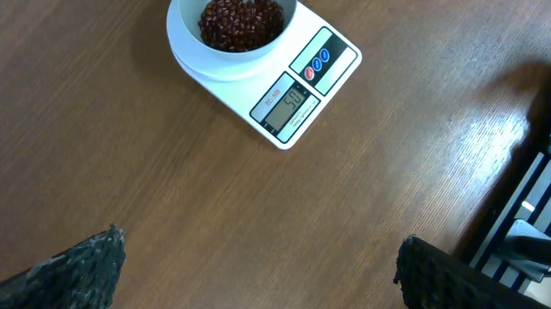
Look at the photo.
> Check whether the end effector's approach axis comes within 2 cm of the display seen at (286, 108). Return a boolean.
false
> How far to go forward till I'm level with the display seen at (286, 108), in centimetres? No need to be exact.
26 cm
> hmm, the scale seen at (276, 88)... left of my hand or right?
right
> In the direction the gripper is pointing, how far off is the scale seen at (276, 88), in centimetres? No need to be exact.
27 cm
